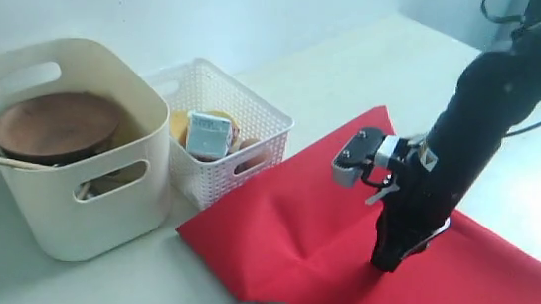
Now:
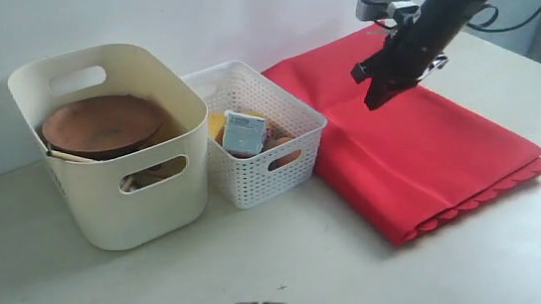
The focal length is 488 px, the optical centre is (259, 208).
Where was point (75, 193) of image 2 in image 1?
[25, 201]
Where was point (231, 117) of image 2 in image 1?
[194, 119]
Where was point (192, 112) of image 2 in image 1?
[153, 113]
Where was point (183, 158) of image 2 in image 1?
[143, 163]
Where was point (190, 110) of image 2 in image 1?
[151, 111]
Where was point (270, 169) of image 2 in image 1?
[236, 172]
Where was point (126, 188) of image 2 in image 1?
[82, 195]
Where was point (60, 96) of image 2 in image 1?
[10, 94]
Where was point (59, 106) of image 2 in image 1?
[9, 105]
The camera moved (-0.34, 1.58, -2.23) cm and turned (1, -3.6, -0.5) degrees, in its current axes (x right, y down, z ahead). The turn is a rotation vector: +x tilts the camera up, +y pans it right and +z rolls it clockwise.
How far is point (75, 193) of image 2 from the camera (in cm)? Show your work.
Same point in image 1: (25, 201)
Lens distortion: small
Without the rotation = (25, 201) rotated by (-1, 3.6, 0.5) degrees = (62, 208)
Shift in y = 208 - 193 = 15 px
Pixels from centre = 208 - 208 = 0 px
Depth = (focal length × move down - pixels from centre × move ahead) / shift = (488 × 1.58 - 0 × (-2.23)) / 15 = (771.04 - 0) / 15 = 771.04 / 15 = 51.4 cm
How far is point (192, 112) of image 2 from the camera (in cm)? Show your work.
Same point in image 1: (153, 113)
Lens distortion: small
Without the rotation = (153, 113) rotated by (-1, 3.6, 0.5) degrees = (186, 122)
Shift in y = 122 - 112 = 10 px
Pixels from centre = 122 - 208 = -86 px
Depth = (focal length × move down - pixels from centre × move ahead) / shift = (488 × 1.58 - (-86) × (-2.23)) / 10 = (771.04 - 191.78) / 10 = 579.26 / 10 = 57.9 cm
